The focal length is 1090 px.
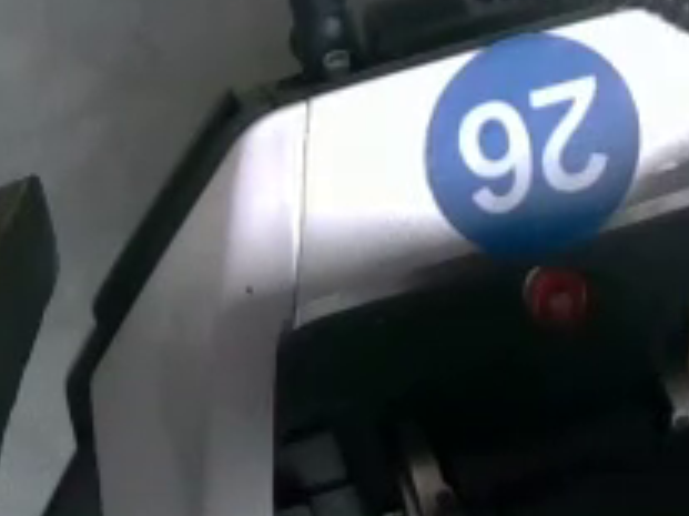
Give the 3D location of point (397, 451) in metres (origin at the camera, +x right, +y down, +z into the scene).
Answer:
(0.028, 0.096, 0.540)

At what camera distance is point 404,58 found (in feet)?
1.57

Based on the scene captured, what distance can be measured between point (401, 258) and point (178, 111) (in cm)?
25.2

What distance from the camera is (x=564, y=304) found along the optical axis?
50.9 centimetres

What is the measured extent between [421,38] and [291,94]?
65mm

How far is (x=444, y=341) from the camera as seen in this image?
0.52m

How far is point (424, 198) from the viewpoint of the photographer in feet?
1.59

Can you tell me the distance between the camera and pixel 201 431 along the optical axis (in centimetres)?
52.0

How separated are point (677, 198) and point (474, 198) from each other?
99 millimetres

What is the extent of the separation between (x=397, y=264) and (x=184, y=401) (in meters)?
0.12

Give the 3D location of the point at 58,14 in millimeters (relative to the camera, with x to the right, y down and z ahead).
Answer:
(-170, -146, 658)

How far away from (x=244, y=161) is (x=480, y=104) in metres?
0.11

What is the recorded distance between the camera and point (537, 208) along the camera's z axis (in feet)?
1.62

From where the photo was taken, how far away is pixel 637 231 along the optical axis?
50.7cm

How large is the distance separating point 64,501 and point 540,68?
31.4 centimetres

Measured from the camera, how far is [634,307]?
52.3cm

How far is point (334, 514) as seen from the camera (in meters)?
0.56

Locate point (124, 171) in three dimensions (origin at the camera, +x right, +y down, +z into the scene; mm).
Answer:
(-139, -55, 699)
